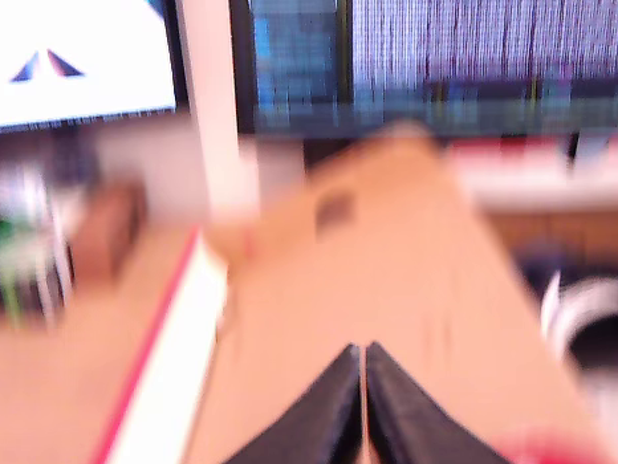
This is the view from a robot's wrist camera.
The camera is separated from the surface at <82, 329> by 46.7 cm.
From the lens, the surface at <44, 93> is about 48.8 cm away.
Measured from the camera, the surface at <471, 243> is 35.7 cm away.
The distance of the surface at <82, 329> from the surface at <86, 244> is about 6.7 cm.
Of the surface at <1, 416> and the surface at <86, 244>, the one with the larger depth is the surface at <86, 244>.
